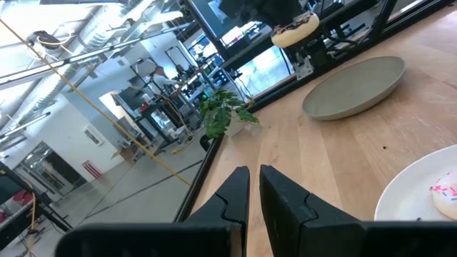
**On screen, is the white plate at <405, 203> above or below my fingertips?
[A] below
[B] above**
[A] below

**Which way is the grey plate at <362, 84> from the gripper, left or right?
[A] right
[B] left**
[A] right

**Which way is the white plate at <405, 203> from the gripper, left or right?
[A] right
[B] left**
[A] right

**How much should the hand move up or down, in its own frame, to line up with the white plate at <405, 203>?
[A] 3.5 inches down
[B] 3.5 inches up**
[A] 3.5 inches down

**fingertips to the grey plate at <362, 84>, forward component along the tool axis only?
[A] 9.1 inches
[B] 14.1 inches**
[B] 14.1 inches

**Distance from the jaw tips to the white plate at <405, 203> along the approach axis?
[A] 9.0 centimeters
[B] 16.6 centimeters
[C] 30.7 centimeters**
[A] 9.0 centimeters

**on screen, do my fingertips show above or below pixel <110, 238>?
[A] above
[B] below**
[A] above

